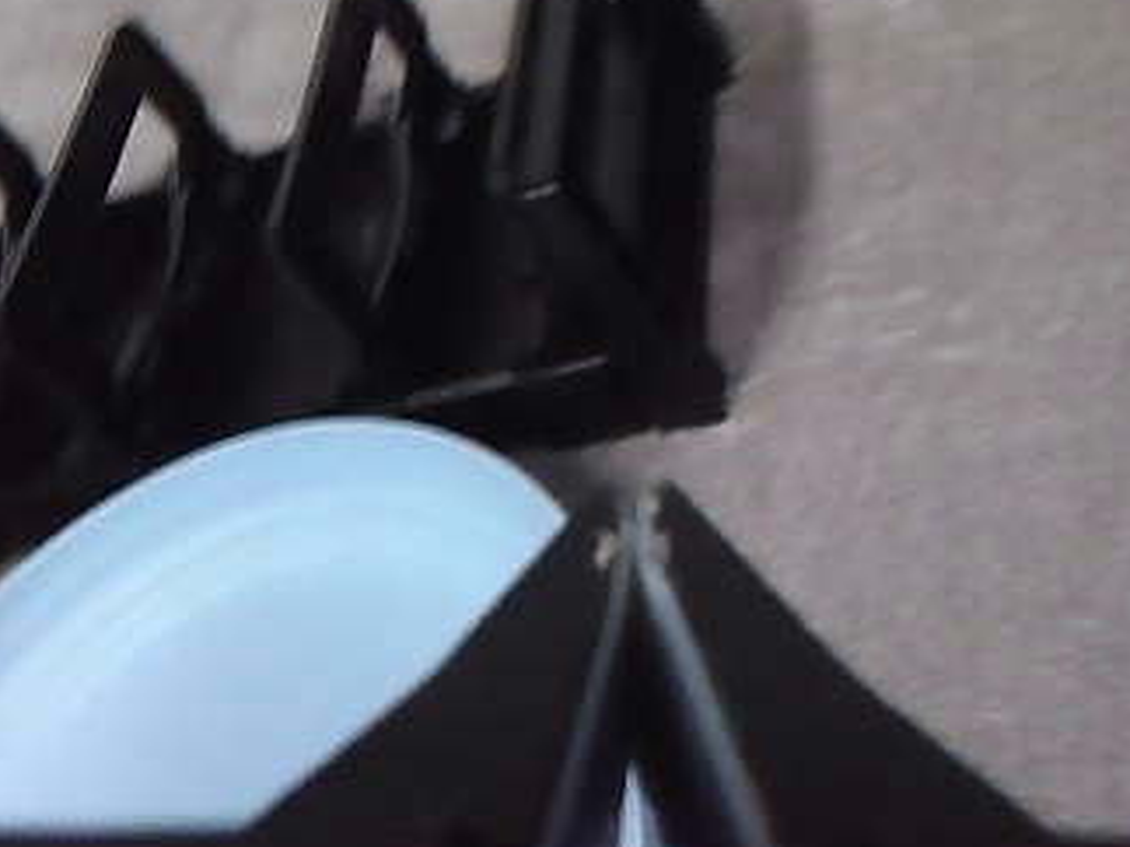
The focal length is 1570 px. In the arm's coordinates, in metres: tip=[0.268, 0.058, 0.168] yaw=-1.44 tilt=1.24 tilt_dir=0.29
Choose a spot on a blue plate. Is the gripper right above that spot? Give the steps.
Blue plate: at (190, 645)
Where the gripper would land: below the image
Error right in the image ≈ -0.174 m
Error up in the image ≈ 0.128 m
Image right, in the arm's axes = (cos(yaw), sin(yaw)) = (cos(-1.44), sin(-1.44)) = (0.130, -0.991)
Image up, in the arm's axes = (-sin(yaw), cos(yaw)) = (0.991, 0.130)
Move = error right * image right + error up * image up = -0.174 * (0.130, -0.991) + 0.128 * (0.991, 0.130) = (0.104, 0.189) m
Goal = tip + move = (0.268, 0.058) + (0.104, 0.189) = (0.372, 0.247) m
Length of the move = sqrt(0.104^2 + 0.189^2) = 0.216 m
Lined up (within 0.02 m)? 0.216 >= 0.02, so no
